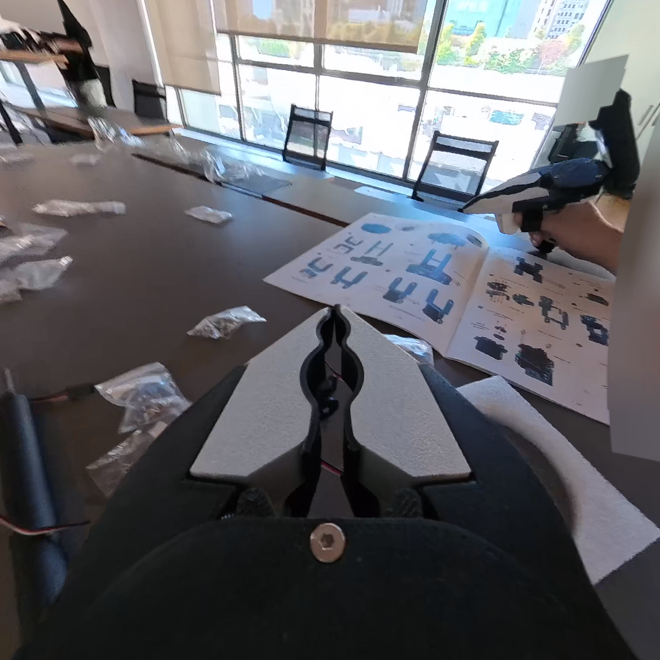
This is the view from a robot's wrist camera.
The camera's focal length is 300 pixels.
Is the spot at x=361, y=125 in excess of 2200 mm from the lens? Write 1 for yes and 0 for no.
1
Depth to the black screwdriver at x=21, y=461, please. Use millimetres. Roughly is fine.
159
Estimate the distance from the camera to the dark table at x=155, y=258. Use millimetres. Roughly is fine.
352
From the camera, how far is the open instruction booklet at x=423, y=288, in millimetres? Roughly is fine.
321
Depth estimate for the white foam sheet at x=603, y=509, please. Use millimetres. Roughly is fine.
157
